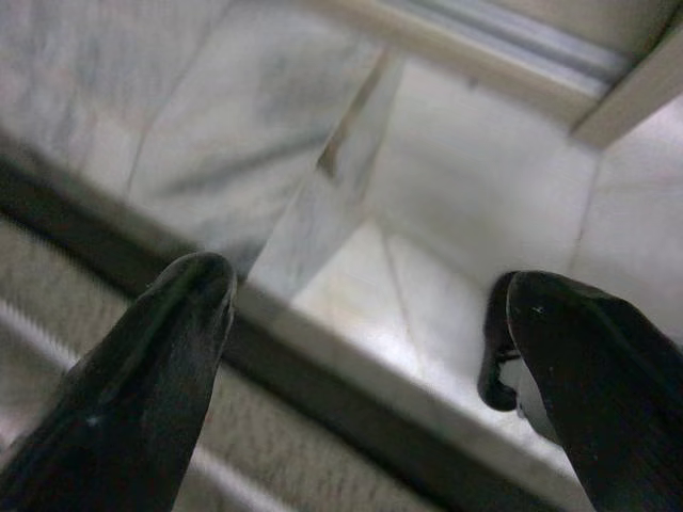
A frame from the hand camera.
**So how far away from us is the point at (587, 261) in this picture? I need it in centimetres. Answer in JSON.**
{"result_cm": 60.6}

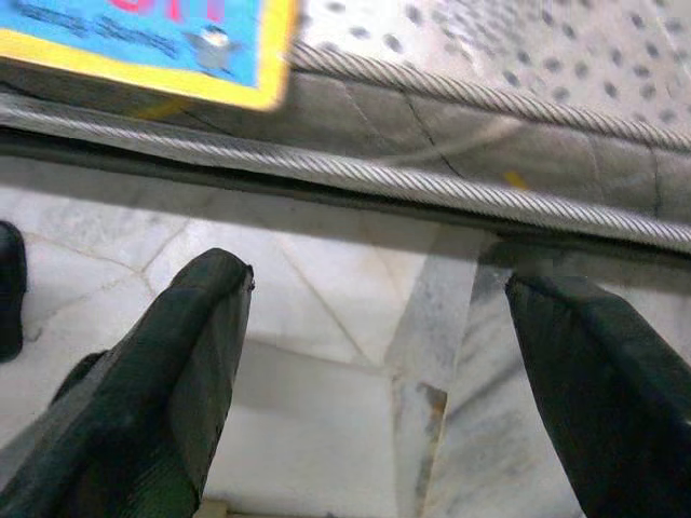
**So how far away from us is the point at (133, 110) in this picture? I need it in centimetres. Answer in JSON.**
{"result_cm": 24.6}

